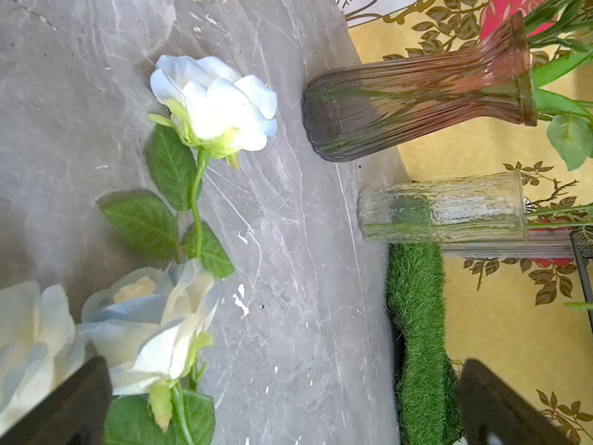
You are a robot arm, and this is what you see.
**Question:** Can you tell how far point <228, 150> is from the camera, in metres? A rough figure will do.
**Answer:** ~0.24 m

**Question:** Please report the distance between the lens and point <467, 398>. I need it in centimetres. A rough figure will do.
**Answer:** ~10 cm

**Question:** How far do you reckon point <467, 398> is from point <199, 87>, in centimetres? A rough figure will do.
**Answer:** ~19 cm

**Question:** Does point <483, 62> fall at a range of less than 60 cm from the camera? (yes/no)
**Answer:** yes

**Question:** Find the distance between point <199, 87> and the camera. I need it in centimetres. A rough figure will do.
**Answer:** ~20 cm

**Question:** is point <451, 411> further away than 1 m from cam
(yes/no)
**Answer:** no

